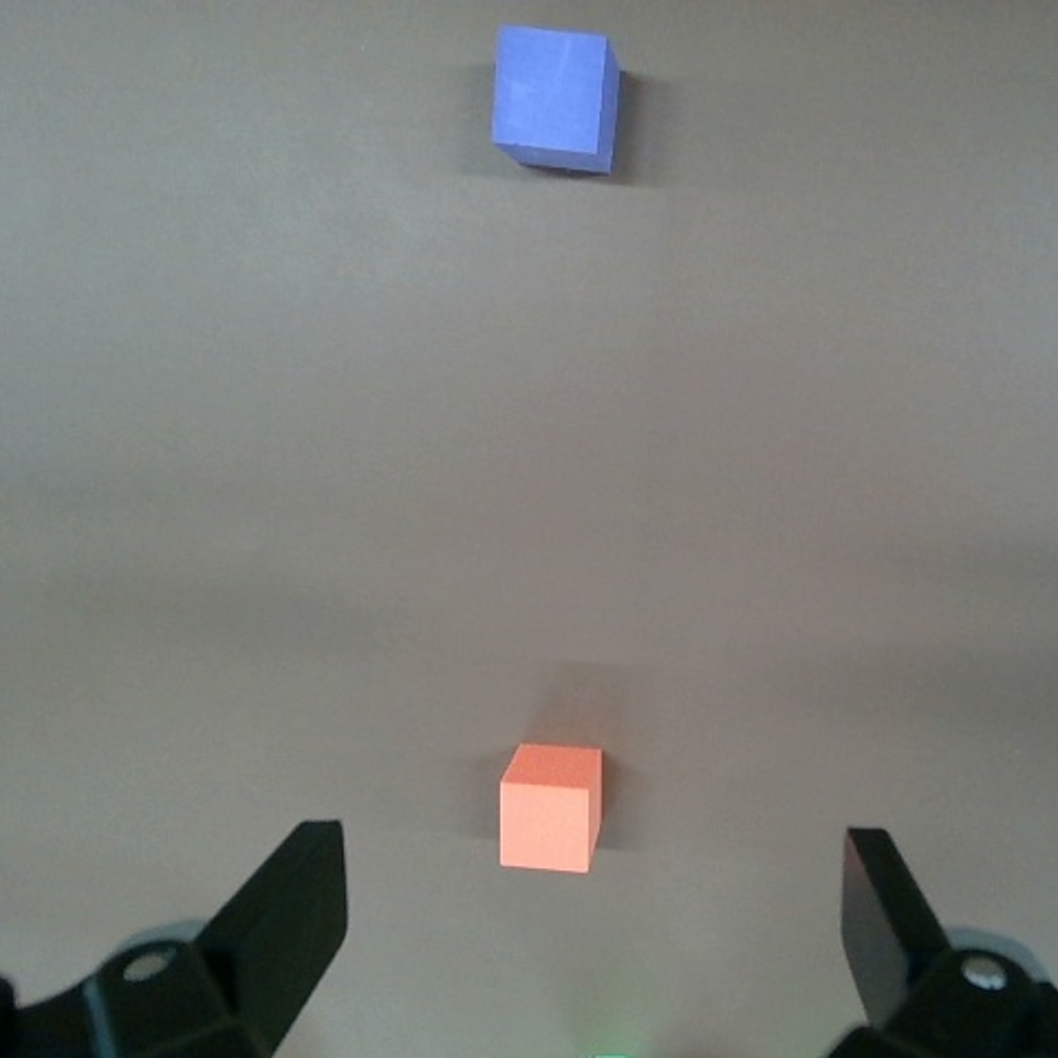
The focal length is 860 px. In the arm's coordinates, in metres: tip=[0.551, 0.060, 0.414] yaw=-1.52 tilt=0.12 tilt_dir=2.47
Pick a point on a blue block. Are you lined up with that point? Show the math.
Blue block: pixel (556, 76)
Where the gripper would land: (685, 494)
Error right in the picture: about -0.068 m
Error up in the picture: about 0.243 m
Picture right, in the arm's axes = (cos(yaw), sin(yaw)) = (cos(-1.52), sin(-1.52)) = (0.051, -0.999)
Picture up, in the arm's axes = (-sin(yaw), cos(yaw)) = (0.999, 0.051)
Move = error right * picture right + error up * picture up = -0.068 * (0.051, -0.999) + 0.243 * (0.999, 0.051) = (0.239, 0.080) m
Goal = tip + move = (0.551, 0.060) + (0.239, 0.080) = (0.790, 0.140) m
Distance to move = sqrt(0.239^2 + 0.080^2) = 0.252 m
Lined up (within 0.02 m)? 0.252 >= 0.02, so no
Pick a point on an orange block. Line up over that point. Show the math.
Orange block: pixel (552, 783)
Where the gripper would land: (685, 494)
Error right in the picture: about -0.088 m
Error up in the picture: about -0.189 m
Picture right, in the arm's axes = (cos(yaw), sin(yaw)) = (cos(-1.52), sin(-1.52)) = (0.051, -0.999)
Picture up, in the arm's axes = (-sin(yaw), cos(yaw)) = (0.999, 0.051)
Move = error right * picture right + error up * picture up = -0.088 * (0.051, -0.999) + (-0.189) * (0.999, 0.051) = (-0.193, 0.078) m
Goal = tip + move = (0.551, 0.060) + (-0.193, 0.078) = (0.358, 0.138) m
Distance to move = sqrt((-0.193)^2 + 0.078^2) = 0.208 m
Lined up before the move (within 0.02 m)? 0.208 >= 0.02, so no
